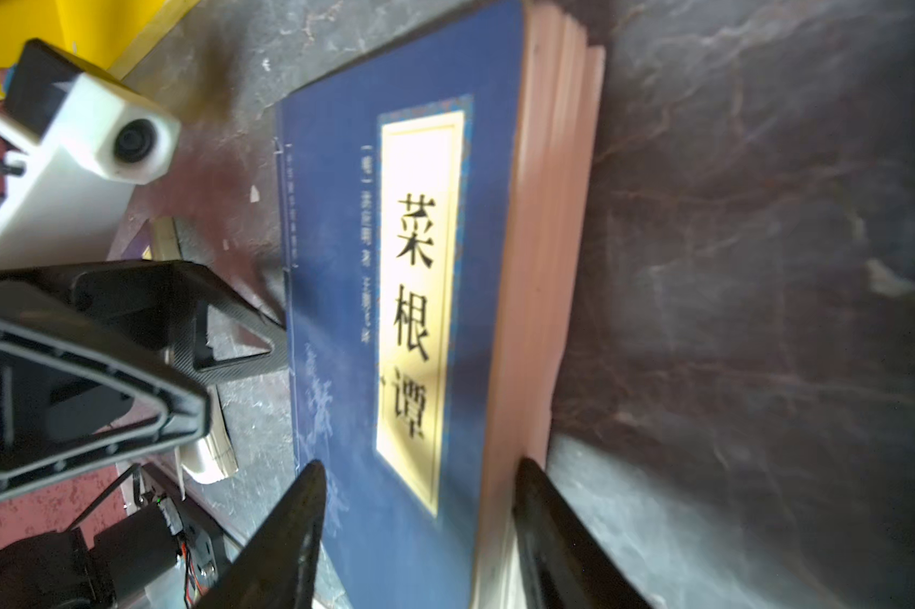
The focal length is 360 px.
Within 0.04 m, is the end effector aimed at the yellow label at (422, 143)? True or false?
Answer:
False.
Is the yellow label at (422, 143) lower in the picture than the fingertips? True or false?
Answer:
False.
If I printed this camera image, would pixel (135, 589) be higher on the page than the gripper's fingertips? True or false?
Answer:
False.
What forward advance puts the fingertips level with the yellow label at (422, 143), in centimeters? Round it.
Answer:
3 cm.
